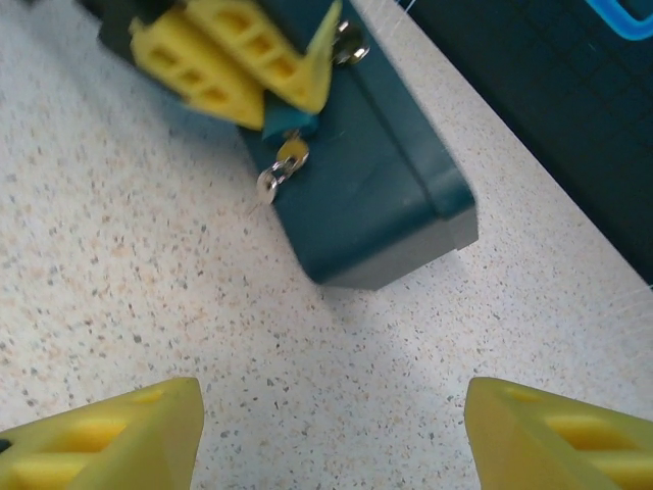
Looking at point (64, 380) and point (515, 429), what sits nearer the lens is point (515, 429).
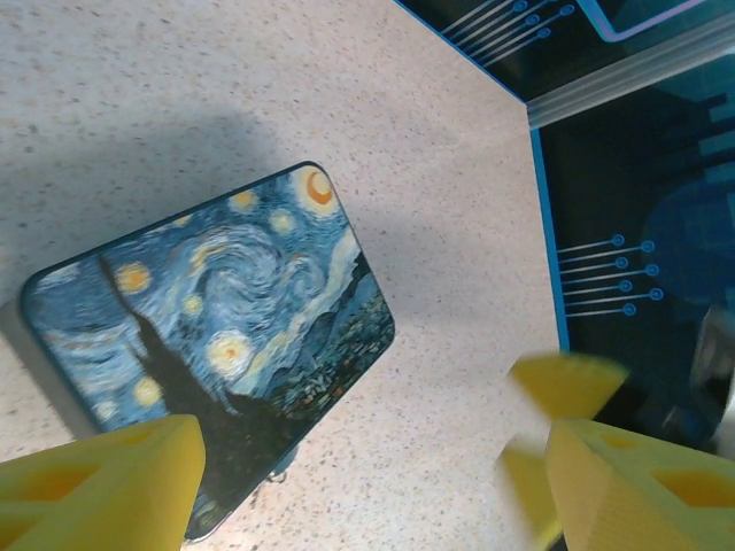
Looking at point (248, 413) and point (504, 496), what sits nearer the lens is point (248, 413).
